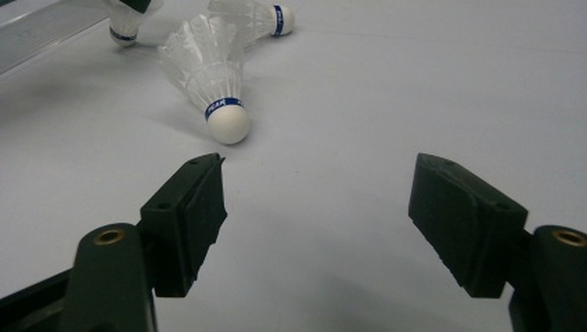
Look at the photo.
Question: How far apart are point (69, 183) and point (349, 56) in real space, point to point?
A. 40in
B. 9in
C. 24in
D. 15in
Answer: B

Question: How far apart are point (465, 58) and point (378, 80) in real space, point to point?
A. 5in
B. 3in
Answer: B

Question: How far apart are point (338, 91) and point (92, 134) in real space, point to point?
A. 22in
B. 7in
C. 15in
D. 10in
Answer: B

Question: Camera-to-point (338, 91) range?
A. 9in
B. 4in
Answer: A

